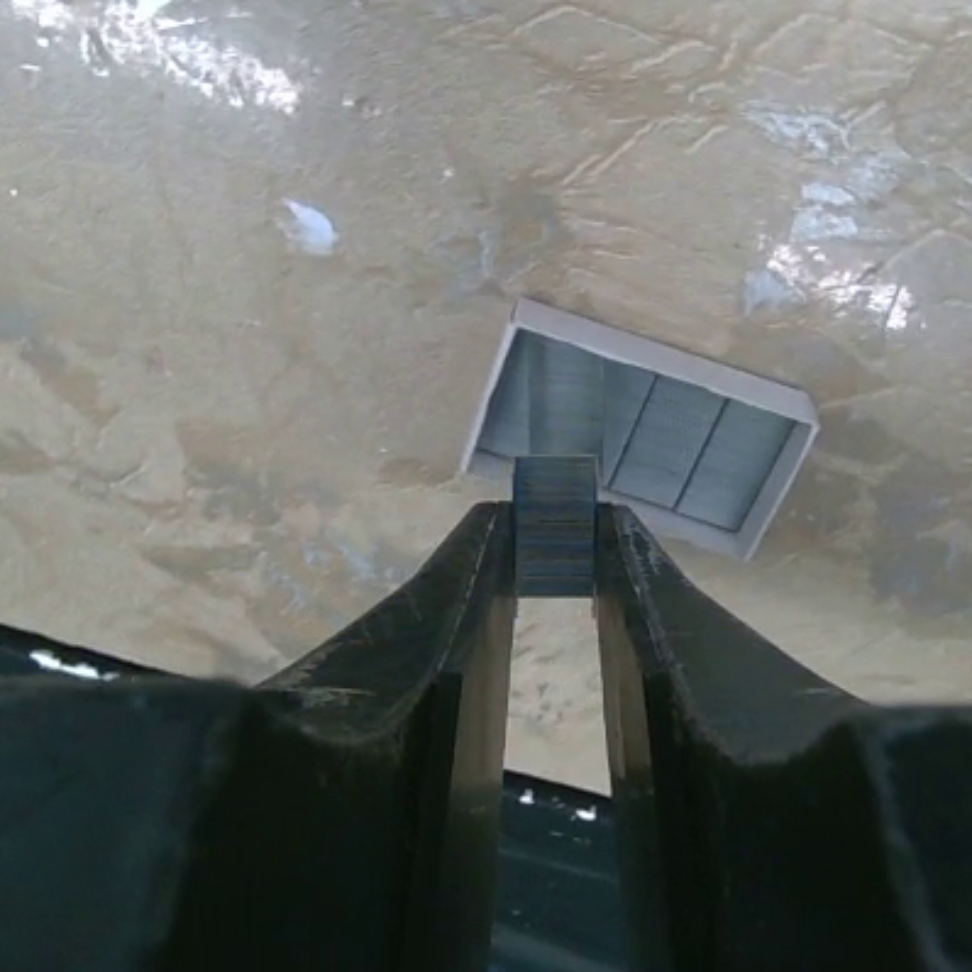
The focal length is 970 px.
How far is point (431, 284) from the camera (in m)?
0.164
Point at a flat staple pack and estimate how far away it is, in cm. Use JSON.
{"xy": [680, 445], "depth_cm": 16.9}
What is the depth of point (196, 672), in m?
0.206
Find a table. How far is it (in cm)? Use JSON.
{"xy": [130, 250], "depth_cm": 16.4}
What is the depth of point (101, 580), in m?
0.196
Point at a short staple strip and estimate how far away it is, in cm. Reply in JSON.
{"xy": [553, 492], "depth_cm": 15.6}
